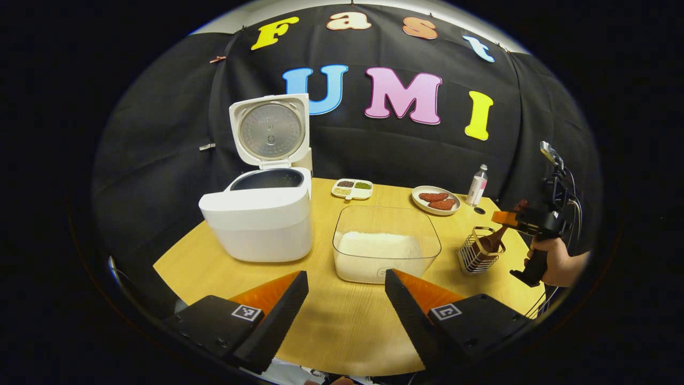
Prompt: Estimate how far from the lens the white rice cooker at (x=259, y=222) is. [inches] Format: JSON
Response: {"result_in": 10.0}

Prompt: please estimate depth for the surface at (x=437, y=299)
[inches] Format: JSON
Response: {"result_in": 3.2}

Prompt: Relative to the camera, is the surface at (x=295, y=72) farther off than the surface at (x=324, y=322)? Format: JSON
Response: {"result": true}

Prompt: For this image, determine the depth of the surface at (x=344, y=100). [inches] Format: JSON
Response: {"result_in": 25.8}

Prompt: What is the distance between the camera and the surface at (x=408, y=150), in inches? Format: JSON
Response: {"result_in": 28.0}

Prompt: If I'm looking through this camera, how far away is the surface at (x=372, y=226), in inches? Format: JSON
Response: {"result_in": 16.6}

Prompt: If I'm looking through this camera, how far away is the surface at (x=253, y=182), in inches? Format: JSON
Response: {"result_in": 17.8}

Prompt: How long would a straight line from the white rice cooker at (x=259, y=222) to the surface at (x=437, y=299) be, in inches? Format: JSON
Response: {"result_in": 10.6}

